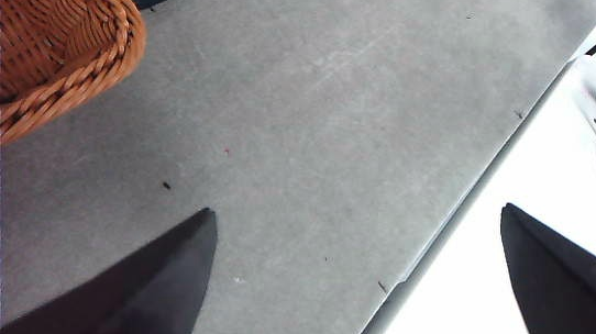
how far should the hand go to the side and up or down to be in front of the basket at pixel <72, 26>
(Unit: mm) Leave out the unit. Use signs: + is right and down.
-166, -9
What's the approach-axis offset to the basket at pixel <72, 26> from the fingertips? (Unit: mm) Leave out the unit.
178
